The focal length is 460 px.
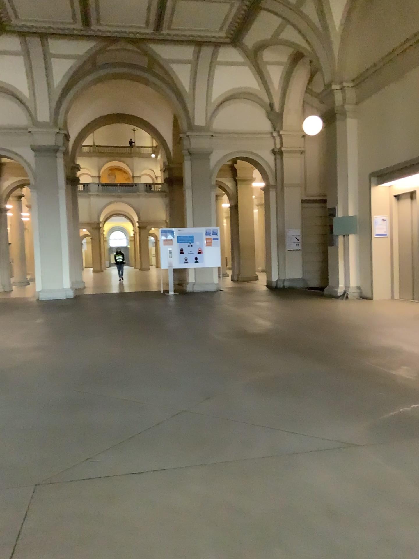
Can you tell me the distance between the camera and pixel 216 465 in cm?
226

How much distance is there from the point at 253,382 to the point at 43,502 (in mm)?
2052

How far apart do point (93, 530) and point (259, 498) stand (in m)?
0.67

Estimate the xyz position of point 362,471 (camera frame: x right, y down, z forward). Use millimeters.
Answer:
(710, 915, 2143)

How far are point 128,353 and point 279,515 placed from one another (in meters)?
3.21

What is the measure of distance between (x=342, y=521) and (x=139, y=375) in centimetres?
250

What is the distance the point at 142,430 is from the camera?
2752 millimetres

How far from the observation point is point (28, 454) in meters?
2.46

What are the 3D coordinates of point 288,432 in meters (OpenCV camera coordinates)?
(0.45, 0.91, 2.65)

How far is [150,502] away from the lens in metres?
1.93

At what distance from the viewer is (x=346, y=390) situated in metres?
3.40

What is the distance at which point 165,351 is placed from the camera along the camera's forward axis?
487 centimetres

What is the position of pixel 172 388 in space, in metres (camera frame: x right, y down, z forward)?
(-0.28, 0.89, 3.59)

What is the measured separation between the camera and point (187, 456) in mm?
2365

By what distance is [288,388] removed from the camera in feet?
11.5

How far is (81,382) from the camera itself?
3.85m
